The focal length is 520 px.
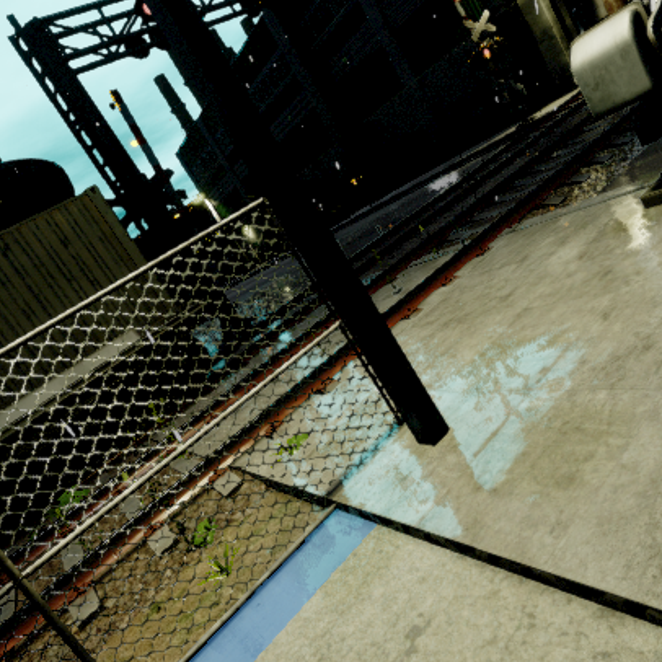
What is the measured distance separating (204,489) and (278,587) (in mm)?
2280

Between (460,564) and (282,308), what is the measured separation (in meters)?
10.7

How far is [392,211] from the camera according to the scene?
2584 cm

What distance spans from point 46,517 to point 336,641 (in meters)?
6.64

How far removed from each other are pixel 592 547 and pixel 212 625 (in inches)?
94.9

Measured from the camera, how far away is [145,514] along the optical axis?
4.91m

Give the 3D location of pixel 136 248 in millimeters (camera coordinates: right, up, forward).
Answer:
(-3491, 1468, 9183)

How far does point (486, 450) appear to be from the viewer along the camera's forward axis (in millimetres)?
3156

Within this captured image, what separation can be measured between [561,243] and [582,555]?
440 centimetres

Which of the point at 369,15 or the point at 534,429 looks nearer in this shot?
the point at 534,429

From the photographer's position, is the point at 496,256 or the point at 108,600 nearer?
the point at 108,600

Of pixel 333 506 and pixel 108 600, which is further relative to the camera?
pixel 108 600

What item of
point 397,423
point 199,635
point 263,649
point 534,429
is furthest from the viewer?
point 397,423

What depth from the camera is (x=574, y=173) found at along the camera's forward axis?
29.5ft

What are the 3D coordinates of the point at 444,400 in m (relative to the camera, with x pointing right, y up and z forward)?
(0.86, -0.53, 4.04)

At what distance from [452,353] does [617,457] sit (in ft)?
7.56

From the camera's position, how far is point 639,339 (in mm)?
3318

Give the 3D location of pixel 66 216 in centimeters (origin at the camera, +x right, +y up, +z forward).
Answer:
(-451, 195, 869)

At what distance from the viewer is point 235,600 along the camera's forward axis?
11.3ft

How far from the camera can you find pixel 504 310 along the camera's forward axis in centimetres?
501

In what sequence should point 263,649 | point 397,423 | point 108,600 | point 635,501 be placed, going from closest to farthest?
point 635,501 < point 263,649 < point 397,423 < point 108,600

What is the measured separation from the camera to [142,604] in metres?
4.07

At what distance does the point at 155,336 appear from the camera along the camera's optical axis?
29.7 feet
